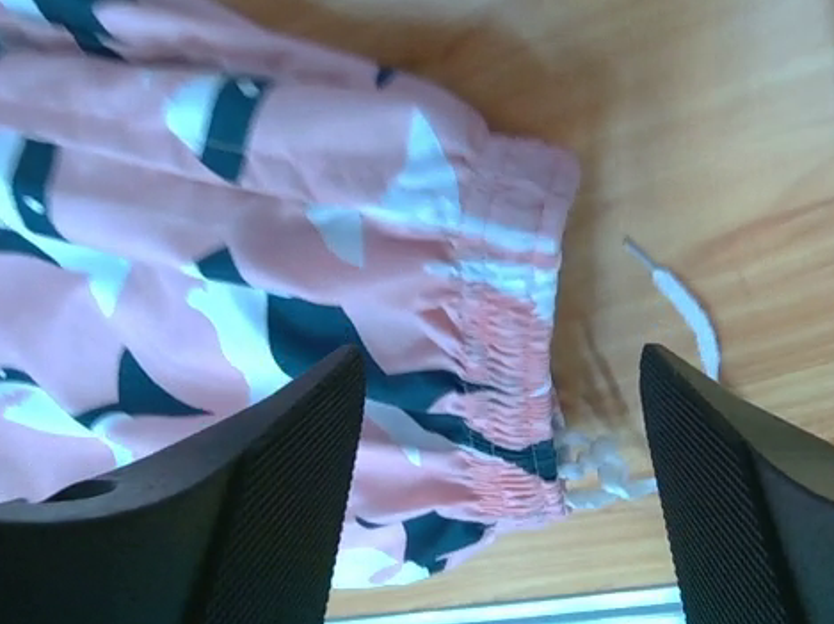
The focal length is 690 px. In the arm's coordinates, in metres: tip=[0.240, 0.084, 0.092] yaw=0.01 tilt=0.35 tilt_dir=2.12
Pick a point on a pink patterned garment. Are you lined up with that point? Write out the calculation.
Pink patterned garment: at (201, 200)
Where the gripper would land: (529, 270)
Gap right in the picture ~ -0.086 m
Gap up in the picture ~ 0.016 m
Picture right, in the arm's axes = (cos(yaw), sin(yaw)) = (cos(0.01), sin(0.01)) = (1.000, 0.010)
Picture up, in the arm's axes = (-sin(yaw), cos(yaw)) = (-0.010, 1.000)
Move = gap right * picture right + gap up * picture up = -0.086 * (1.000, 0.010) + 0.016 * (-0.010, 1.000) = (-0.086, 0.015) m
New position = tip + move = (0.240, 0.084) + (-0.086, 0.015) = (0.154, 0.099) m
Length of the move = sqrt((-0.086)**2 + 0.015**2) = 0.087 m
Lined up (within 0.02 m)? 0.087 >= 0.02, so no
